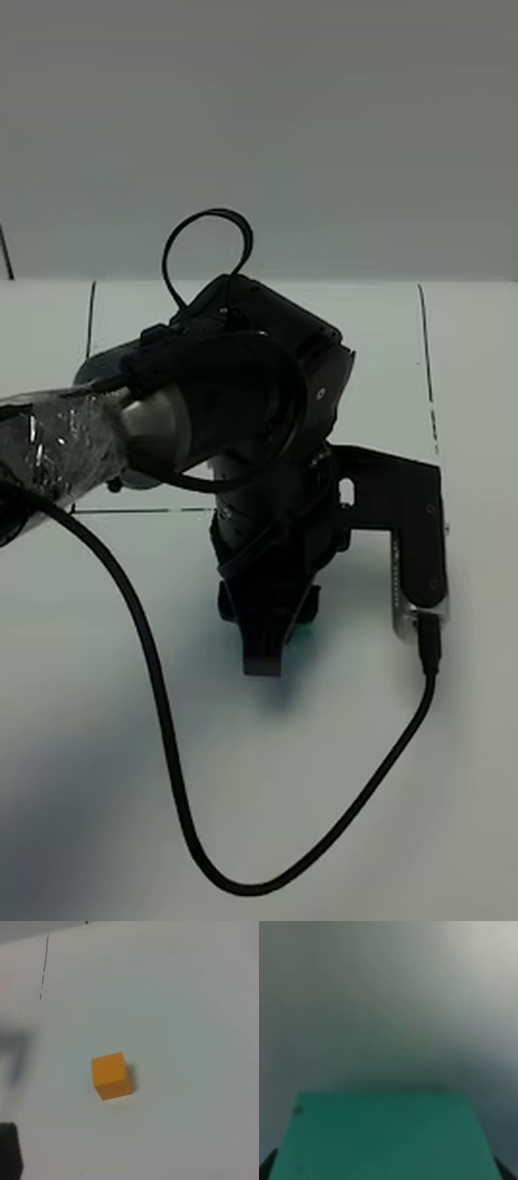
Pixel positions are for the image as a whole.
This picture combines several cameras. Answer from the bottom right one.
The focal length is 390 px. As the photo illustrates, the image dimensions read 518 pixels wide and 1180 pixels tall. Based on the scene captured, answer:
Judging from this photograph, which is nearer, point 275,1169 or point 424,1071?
point 275,1169

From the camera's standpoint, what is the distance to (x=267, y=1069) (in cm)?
11.3

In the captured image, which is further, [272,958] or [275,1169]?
[272,958]

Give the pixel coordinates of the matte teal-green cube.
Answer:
[385, 1162]

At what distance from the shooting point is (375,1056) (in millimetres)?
111

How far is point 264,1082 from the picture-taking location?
115 millimetres

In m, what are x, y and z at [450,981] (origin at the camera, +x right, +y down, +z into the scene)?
(0.016, -0.018, 0.102)

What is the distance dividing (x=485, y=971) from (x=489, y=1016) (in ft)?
0.040

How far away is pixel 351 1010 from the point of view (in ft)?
0.345

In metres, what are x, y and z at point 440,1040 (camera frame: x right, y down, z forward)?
(0.014, -0.003, 0.109)

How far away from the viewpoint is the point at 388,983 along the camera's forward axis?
102 millimetres

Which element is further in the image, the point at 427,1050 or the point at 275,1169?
the point at 427,1050

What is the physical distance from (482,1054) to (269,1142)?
71mm

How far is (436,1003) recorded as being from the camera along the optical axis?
0.104 metres

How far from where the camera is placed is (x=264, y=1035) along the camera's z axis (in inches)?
4.28

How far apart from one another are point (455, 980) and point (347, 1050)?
1.38 inches

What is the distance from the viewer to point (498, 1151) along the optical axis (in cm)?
12.4
